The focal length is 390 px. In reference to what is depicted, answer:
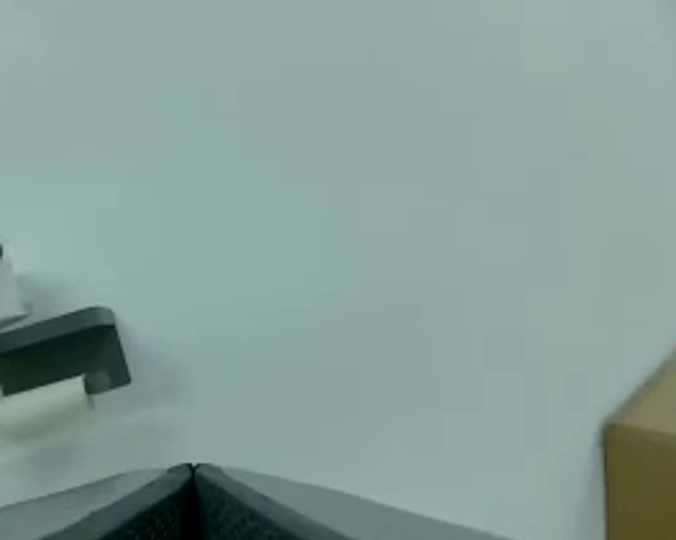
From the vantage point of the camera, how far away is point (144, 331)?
0.423 m

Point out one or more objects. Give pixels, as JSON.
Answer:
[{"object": "holder", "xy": [52, 351]}]

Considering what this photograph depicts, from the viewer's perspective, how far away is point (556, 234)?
709 mm

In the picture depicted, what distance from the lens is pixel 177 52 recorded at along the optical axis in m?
0.500

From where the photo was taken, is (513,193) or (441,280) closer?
(441,280)

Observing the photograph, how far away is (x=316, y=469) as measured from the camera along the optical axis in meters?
0.481

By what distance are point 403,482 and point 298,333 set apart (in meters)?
0.263

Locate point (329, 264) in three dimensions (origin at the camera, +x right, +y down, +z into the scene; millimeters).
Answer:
(-11, -7, 529)

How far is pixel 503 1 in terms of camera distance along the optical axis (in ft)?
2.646

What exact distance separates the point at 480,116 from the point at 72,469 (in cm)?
83.3

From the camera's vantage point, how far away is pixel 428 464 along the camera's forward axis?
0.545m

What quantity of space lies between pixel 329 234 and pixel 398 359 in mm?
196

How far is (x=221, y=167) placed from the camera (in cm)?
49.4

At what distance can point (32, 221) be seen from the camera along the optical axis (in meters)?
0.385

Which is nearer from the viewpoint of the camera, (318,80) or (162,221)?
(162,221)

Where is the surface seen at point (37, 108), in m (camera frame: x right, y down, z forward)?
(-0.399, -0.238, 0.405)

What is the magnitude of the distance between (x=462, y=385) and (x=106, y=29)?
0.757 meters

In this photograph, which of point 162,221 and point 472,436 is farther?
point 472,436
